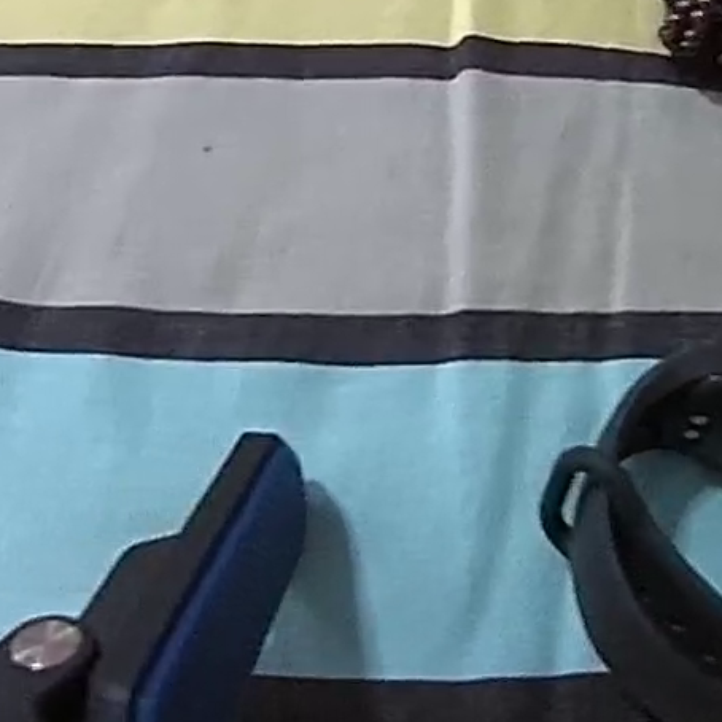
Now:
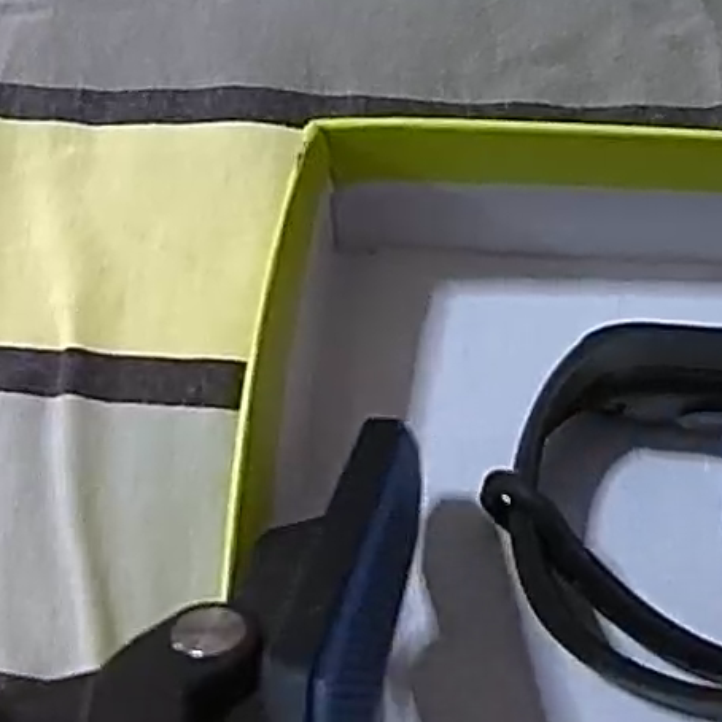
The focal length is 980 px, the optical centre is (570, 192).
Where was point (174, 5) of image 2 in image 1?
out of view
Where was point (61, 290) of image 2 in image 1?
out of view
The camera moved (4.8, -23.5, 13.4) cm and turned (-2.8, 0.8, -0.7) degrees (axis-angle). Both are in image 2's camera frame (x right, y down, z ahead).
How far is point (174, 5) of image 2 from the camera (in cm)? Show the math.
In image 1: out of view, so can't triangulate
Depth ≈ 17.6 cm
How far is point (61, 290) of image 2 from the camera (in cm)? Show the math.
In image 1: out of view, so can't triangulate
Depth ≈ 14.3 cm
